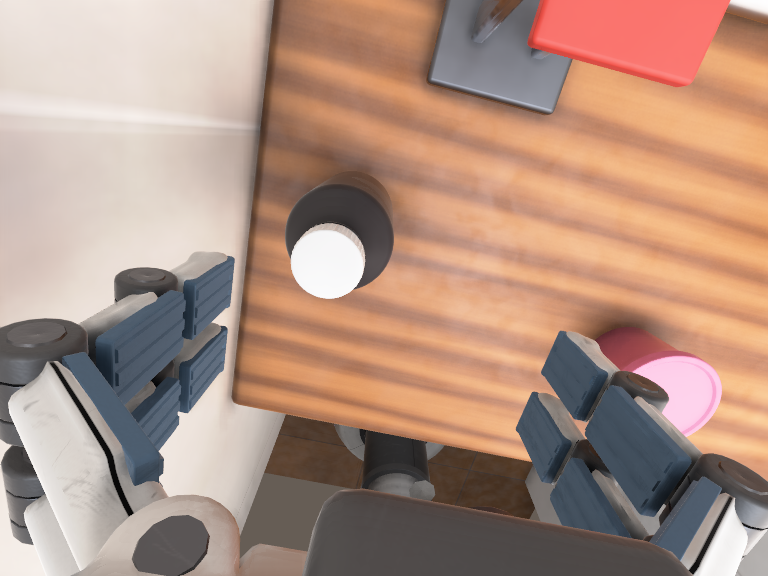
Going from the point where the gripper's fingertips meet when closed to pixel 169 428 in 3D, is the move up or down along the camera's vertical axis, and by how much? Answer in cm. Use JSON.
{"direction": "down", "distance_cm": 1.8}

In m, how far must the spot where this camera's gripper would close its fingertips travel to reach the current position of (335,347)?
0.26

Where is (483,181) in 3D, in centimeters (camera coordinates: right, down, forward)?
(8.7, -9.3, 33.5)

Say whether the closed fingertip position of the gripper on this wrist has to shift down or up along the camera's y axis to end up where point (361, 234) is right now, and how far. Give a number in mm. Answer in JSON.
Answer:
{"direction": "up", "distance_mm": 55}

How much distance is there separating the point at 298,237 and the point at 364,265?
4.8cm

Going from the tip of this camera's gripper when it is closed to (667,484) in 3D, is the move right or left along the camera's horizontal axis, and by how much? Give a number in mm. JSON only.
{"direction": "right", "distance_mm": 64}

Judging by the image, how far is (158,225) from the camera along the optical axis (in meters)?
0.20

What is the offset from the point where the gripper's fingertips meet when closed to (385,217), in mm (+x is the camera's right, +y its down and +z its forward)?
(0, -67, 89)

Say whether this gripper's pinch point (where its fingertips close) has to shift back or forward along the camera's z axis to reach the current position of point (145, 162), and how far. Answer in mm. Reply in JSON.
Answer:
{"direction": "forward", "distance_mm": 34}

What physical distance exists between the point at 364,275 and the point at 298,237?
0.05 metres

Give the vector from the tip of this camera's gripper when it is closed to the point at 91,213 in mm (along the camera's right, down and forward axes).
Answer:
(-119, -53, 7)

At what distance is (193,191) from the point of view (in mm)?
236

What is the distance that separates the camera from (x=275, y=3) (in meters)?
0.29

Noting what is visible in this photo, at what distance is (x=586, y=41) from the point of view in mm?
131

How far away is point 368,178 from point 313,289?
5.39 inches

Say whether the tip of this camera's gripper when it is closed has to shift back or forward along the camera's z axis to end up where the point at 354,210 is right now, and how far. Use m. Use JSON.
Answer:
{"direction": "forward", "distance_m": 0.078}

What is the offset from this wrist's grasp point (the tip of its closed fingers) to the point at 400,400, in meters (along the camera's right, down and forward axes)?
(0.017, 0.099, 0.271)

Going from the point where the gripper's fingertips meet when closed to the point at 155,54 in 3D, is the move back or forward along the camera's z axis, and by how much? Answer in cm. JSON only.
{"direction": "forward", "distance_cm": 2.4}

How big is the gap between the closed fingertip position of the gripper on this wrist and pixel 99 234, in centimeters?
13.0

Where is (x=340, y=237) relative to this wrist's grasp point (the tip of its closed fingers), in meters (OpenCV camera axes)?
(-0.023, -0.049, 0.043)
